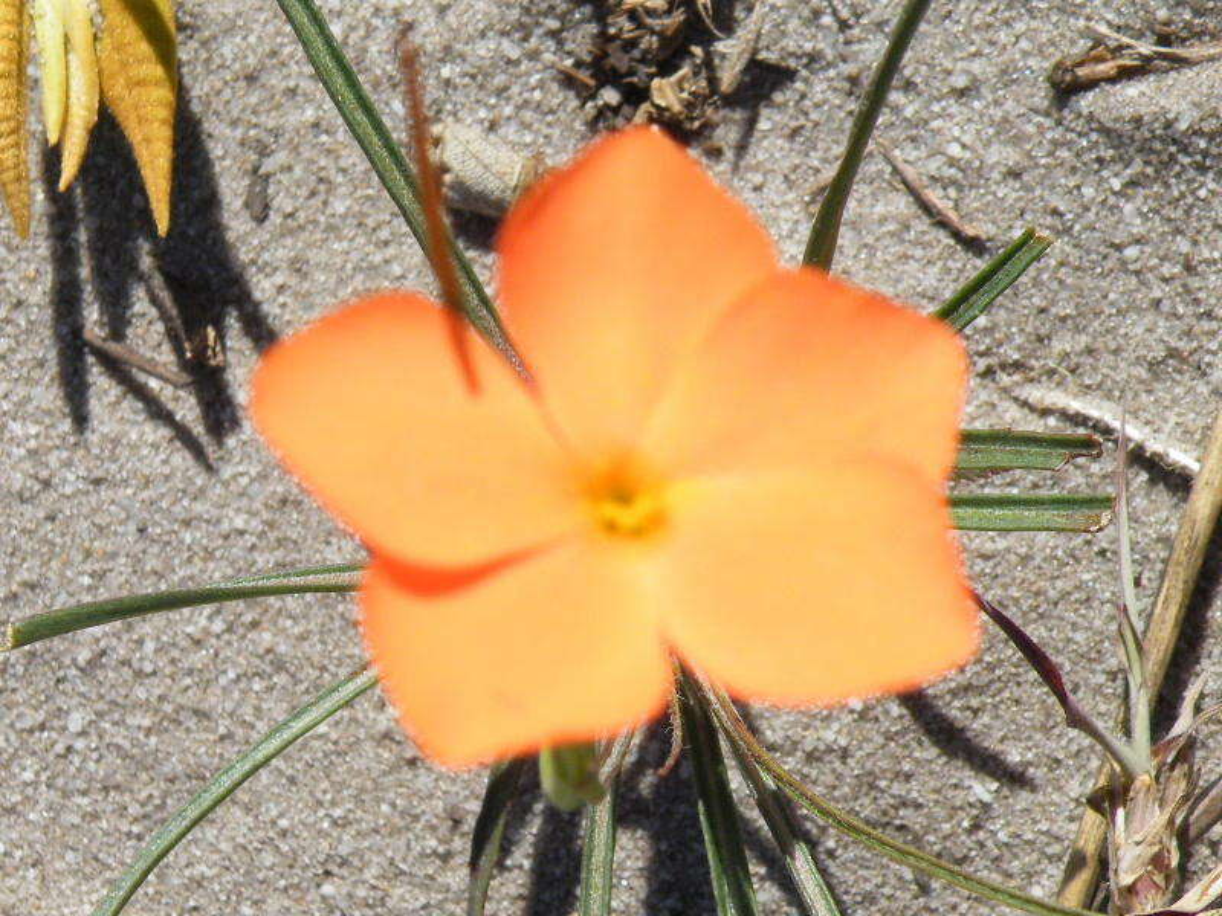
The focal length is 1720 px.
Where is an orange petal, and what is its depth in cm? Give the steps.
Position in the image: (413, 437)
Edge pixels: (275, 345), (559, 532)
Apparent span = sqrt((559 - 275)**2 + (532 - 345)**2) = 340 px
Actual span ~ 1.8 cm
Distance from the camera = focal length * actual span / apparent span = 1720 * 1.8 / 340 = 9.1 cm
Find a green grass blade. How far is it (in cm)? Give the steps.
Position in the image: (1030, 512)
Edge pixels: (950, 512), (1111, 512)
Apparent span = 1111 - 950 = 161 px
Actual span ~ 1.2 cm
Distance from the camera = focal length * actual span / apparent span = 1720 * 1.2 / 161 = 12.8 cm
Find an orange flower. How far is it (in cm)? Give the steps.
Position in the image: (637, 470)
Edge pixels: (283, 458), (949, 470)
Apparent span = sqrt((949 - 283)**2 + (470 - 458)**2) = 666 px
Actual span ~ 3.6 cm
Distance from the camera = focal length * actual span / apparent span = 1720 * 3.6 / 666 = 9.3 cm
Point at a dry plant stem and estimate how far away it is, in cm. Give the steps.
Position in the image: (436, 208)
Edge pixels: (402, 34), (472, 391)
Apparent span = sqrt((472 - 402)**2 + (391 - 34)**2) = 364 px
Actual span ~ 1.8 cm
Distance from the camera = focal length * actual span / apparent span = 1720 * 1.8 / 364 = 8.5 cm
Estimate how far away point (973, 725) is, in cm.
14.9
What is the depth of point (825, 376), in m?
0.095
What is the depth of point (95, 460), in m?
0.154
